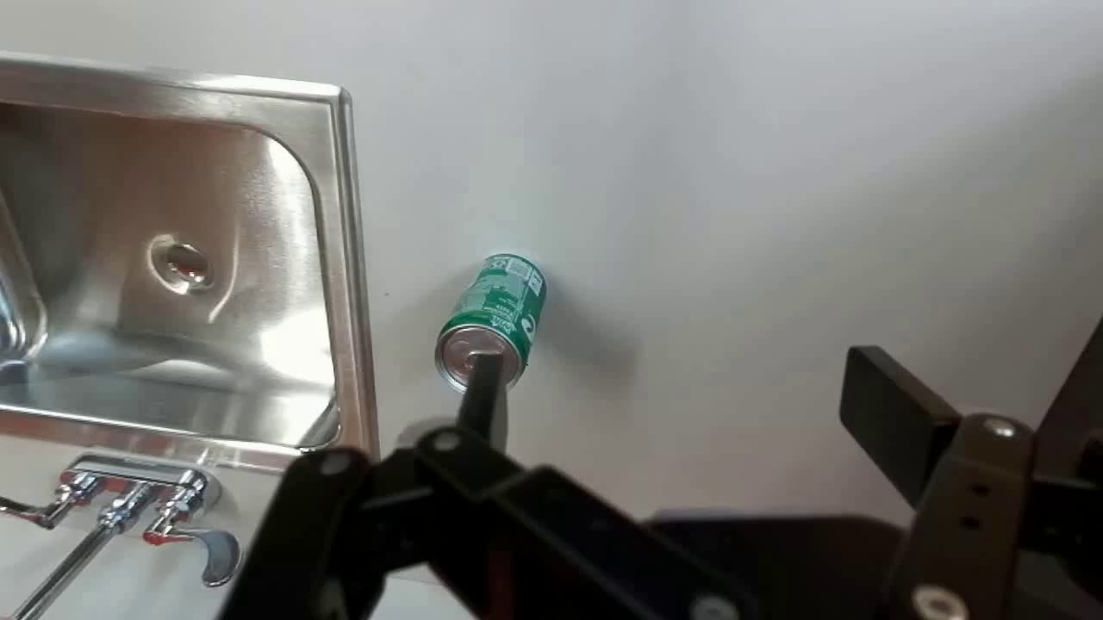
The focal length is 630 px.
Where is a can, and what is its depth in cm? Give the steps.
Pixel: (492, 324)
Endpoints: (455, 306), (532, 344)
Size in pixels = √((532 - 455)² + (344 - 306)²) = 86 px
Actual size ≈ 5.4 cm
Depth = focal length × actual size / size in pixels = 630 × 5.4 / 86 = 39.6 cm
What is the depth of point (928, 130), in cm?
38.3
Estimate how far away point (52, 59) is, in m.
0.433
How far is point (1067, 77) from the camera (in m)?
0.361
